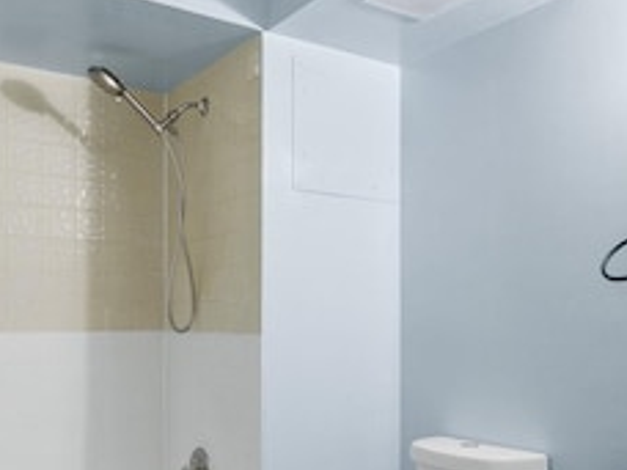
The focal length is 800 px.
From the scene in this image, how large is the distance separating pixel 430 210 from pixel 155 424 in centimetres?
130

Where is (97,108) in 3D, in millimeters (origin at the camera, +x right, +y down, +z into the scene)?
(-737, -424, 3015)

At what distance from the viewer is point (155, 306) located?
3.02 meters

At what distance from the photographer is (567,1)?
83.8 inches

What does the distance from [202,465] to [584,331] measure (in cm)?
137

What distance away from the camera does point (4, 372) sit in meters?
2.74

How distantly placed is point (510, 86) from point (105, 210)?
151 cm

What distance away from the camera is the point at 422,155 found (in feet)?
8.55

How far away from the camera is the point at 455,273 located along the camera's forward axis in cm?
242

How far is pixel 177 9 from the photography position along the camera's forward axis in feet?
7.78

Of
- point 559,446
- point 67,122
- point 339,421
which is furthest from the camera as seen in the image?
point 67,122

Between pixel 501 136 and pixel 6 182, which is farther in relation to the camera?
pixel 6 182

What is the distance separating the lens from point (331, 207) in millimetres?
2567

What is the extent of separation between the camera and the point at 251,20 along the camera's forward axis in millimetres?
2483

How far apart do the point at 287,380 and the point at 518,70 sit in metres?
1.13

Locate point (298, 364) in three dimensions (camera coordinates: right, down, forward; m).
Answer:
(-0.04, 0.40, 2.45)

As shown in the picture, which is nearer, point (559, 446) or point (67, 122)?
point (559, 446)

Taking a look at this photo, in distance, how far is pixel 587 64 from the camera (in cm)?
204

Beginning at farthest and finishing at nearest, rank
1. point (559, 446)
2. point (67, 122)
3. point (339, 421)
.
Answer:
1. point (67, 122)
2. point (339, 421)
3. point (559, 446)

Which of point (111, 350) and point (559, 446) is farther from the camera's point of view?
point (111, 350)

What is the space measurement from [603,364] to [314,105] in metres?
1.21

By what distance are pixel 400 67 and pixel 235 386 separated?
1.18m

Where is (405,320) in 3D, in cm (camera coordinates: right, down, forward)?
(32, 29, 263)
